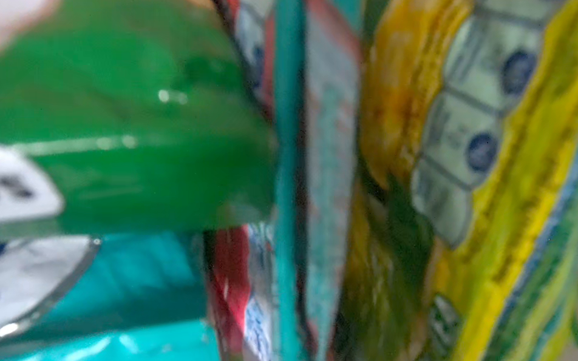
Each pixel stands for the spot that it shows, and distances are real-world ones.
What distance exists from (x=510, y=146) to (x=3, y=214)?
0.221 ft

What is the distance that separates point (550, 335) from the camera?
0.062 metres

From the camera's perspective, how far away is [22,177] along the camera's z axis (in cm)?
5.2

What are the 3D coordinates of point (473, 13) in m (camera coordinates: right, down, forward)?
(0.025, -0.020, 0.058)

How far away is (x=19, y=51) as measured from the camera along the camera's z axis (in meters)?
0.058

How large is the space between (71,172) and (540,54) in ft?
0.196

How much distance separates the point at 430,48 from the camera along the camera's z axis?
0.063m

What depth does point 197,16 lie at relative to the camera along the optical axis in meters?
0.067

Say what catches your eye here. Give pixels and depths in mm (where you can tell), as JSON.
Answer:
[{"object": "teal packet", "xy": [316, 152]}, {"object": "green packet", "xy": [102, 88], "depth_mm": 56}, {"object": "yellow-green packet", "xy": [481, 165]}]

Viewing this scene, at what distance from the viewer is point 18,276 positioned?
7.9 cm

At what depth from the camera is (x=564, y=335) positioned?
65 millimetres

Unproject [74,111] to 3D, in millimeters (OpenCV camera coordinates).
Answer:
(-28, -8, 54)

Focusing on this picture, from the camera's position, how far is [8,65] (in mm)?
57
